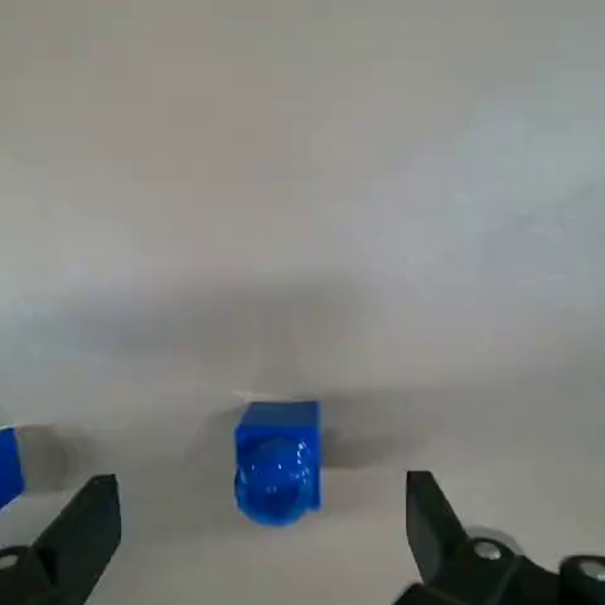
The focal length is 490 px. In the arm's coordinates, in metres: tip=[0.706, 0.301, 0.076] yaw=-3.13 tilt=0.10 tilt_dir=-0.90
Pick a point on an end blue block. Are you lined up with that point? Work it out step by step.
End blue block: pixel (277, 458)
Where the gripper would land: (274, 452)
Error right in the image ≈ 0.002 m
Error up in the image ≈ -0.002 m
Image right, in the arm's axes = (cos(yaw), sin(yaw)) = (cos(-3.13), sin(-3.13)) = (-1.000, -0.012)
Image up, in the arm's axes = (-sin(yaw), cos(yaw)) = (0.012, -1.000)
Move = error right × image right + error up × image up = 0.002 × (-1.000, -0.012) + (-0.002) × (0.012, -1.000) = (-0.002, 0.002) m
Target = tip + move = (0.706, 0.301) + (-0.002, 0.002) = (0.704, 0.303) m
Length of the move = √((-0.002)² + 0.002²) = 0.003 m
Lined up (within 0.02 m)? 0.003 < 0.02, so yes
